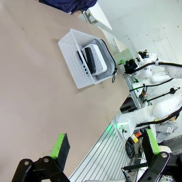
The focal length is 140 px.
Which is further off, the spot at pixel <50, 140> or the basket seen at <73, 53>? the basket seen at <73, 53>
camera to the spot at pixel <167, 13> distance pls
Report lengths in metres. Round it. ~2.7 metres
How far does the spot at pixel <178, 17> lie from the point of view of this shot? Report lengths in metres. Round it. ~2.6 metres
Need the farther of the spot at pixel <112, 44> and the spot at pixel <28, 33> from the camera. the spot at pixel <112, 44>
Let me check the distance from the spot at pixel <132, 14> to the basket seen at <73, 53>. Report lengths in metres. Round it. ~3.4 metres
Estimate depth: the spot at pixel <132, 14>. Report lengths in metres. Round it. ~3.1 metres
